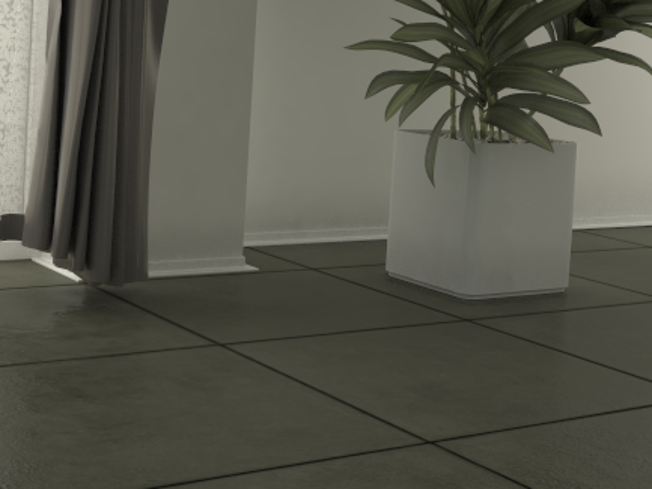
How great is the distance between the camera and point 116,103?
257cm

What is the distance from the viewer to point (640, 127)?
14.2 feet

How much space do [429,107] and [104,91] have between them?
146 cm

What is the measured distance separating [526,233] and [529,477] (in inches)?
50.4

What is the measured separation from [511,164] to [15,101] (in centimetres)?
109

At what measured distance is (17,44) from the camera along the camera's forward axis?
9.10 ft

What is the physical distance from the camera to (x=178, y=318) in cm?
265

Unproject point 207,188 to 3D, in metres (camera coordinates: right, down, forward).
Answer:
(-0.28, -0.13, 3.11)

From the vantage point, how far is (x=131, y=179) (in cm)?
274

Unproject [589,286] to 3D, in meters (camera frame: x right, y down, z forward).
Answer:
(0.64, 0.10, 3.24)

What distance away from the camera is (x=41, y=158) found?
2.62 m

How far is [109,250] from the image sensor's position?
2.61 m

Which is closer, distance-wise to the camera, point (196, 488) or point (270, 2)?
point (196, 488)

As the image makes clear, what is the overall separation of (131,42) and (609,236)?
75.9 inches

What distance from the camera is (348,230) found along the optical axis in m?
3.73

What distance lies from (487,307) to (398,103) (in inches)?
21.6

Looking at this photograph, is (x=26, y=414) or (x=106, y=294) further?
(x=106, y=294)

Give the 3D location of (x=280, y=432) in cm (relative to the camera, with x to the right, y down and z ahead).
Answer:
(-6, 27, 196)

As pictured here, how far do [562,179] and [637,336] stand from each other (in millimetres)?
498

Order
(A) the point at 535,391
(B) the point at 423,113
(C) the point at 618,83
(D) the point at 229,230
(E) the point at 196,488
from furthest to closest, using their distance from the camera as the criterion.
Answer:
(C) the point at 618,83 → (B) the point at 423,113 → (D) the point at 229,230 → (A) the point at 535,391 → (E) the point at 196,488

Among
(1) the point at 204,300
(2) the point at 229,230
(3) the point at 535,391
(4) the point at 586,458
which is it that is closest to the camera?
(4) the point at 586,458

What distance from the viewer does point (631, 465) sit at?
1.90 metres

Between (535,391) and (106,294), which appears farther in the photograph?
(106,294)
